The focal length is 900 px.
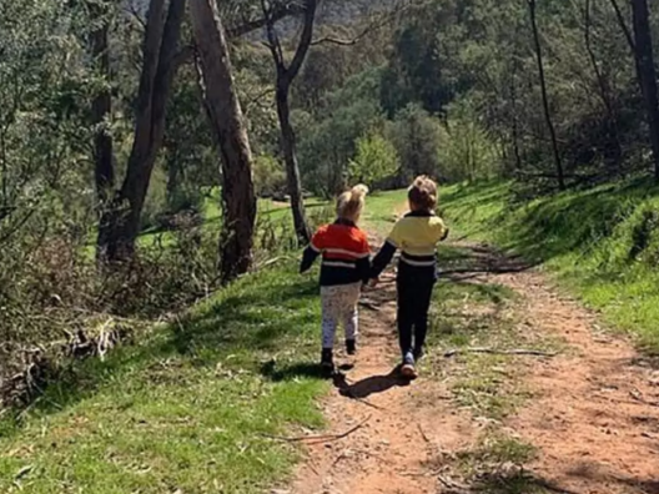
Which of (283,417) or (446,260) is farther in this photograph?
(446,260)

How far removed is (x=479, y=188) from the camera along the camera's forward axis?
1731 inches

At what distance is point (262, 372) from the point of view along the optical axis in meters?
7.97

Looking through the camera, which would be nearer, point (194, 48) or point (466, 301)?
point (466, 301)

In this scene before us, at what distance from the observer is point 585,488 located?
17.4 ft

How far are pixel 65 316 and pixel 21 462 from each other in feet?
14.4

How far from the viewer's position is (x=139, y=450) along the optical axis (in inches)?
224

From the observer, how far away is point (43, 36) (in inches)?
308

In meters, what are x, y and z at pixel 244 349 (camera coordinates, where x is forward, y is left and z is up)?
(8.90, 0.84, -1.02)

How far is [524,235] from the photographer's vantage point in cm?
2065

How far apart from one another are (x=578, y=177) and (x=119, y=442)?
2008 centimetres

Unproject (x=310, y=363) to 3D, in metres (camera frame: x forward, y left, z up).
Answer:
(8.19, 0.18, -1.06)

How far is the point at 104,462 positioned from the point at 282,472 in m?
1.09

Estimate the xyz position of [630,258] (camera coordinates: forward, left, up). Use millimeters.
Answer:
(12698, -4228, -166)

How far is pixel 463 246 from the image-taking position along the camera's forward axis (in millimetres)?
20452

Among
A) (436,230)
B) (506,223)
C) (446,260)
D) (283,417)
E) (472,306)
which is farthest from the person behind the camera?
(506,223)

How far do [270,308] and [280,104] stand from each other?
10.5 metres

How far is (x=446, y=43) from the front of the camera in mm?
66086

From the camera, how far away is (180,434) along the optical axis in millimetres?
6030

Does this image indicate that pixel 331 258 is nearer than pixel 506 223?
Yes

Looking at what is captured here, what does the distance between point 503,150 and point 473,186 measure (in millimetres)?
2645

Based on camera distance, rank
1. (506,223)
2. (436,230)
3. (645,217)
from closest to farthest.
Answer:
(436,230)
(645,217)
(506,223)

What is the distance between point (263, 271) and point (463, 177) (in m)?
43.2
